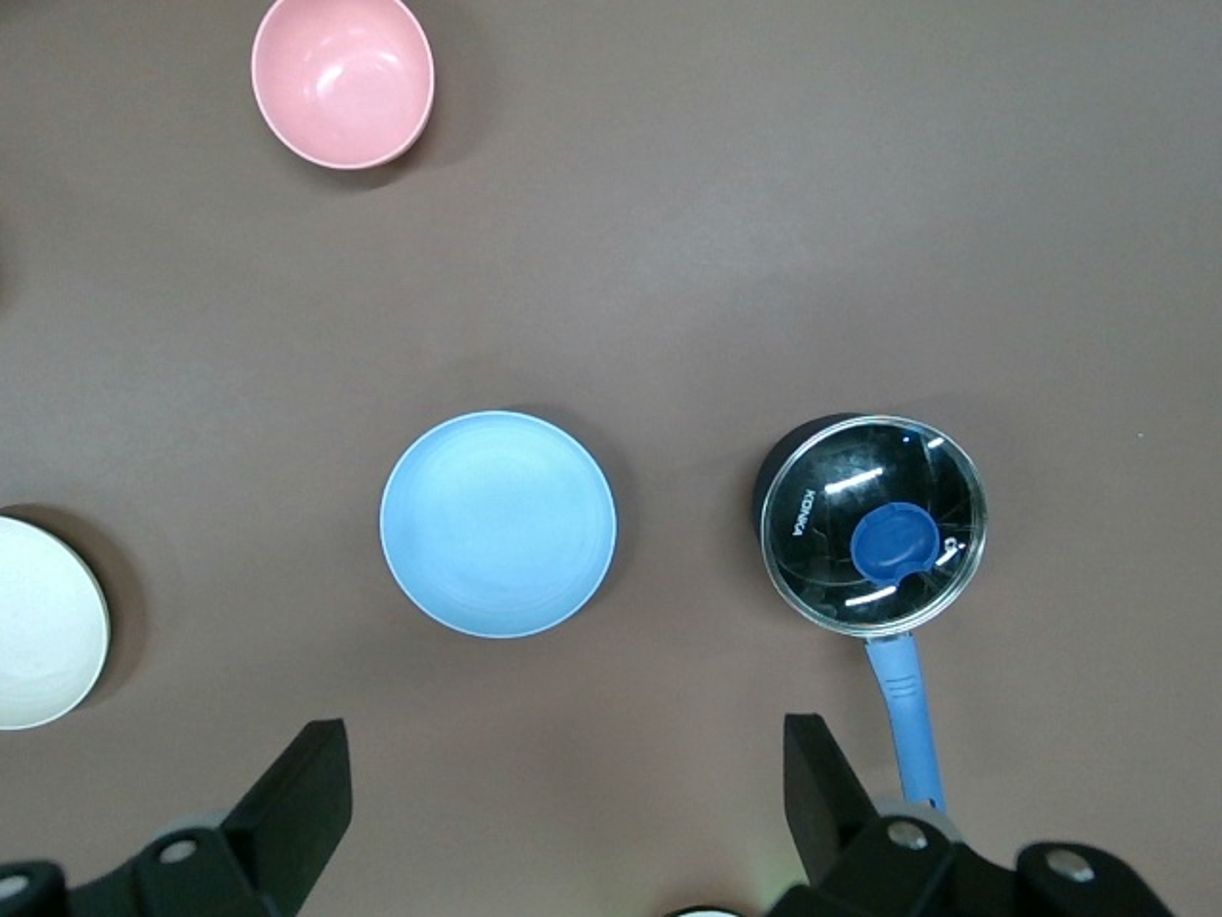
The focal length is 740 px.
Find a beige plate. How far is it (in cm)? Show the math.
Location: (39, 619)
Opposite edges: (55, 537), (55, 719)
Span in pixels = 719 - 537 = 182 px
True span ≈ 15.8 cm
Distance = focal length * true span / span in pixels = 740 * 15.8 / 182 = 64.2 cm
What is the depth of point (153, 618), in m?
0.667
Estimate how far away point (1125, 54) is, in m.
0.574
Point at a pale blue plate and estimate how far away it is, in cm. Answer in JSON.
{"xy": [499, 522], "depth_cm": 64.5}
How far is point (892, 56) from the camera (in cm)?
58.0
